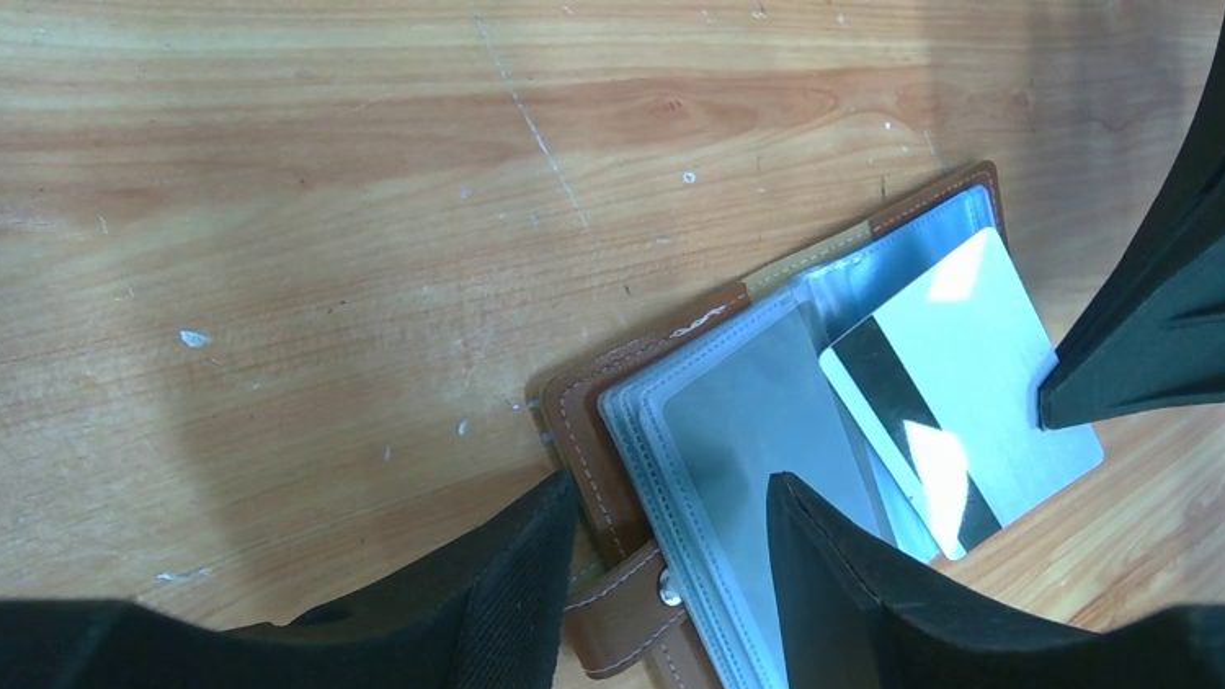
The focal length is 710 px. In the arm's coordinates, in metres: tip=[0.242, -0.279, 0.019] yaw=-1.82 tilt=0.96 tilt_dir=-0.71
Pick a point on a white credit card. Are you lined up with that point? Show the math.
White credit card: pixel (938, 368)
Going straight down, the gripper lands at: (665, 486)
Gap right in the picture: about 0.078 m
Gap up in the picture: about 0.026 m
Picture right, in the arm's axes = (cos(yaw), sin(yaw)) = (cos(-1.82), sin(-1.82)) = (-0.247, -0.969)
Picture up, in the arm's axes = (-sin(yaw), cos(yaw)) = (0.969, -0.247)
Move = gap right * picture right + gap up * picture up = 0.078 * (-0.247, -0.969) + 0.026 * (0.969, -0.247) = (0.006, -0.082) m
Target = tip + move = (0.242, -0.279) + (0.006, -0.082) = (0.248, -0.361) m
Length of the move = sqrt(0.006^2 + (-0.082)^2) = 0.082 m
Lined up (within 0.02 m)? 0.082 >= 0.02, so no
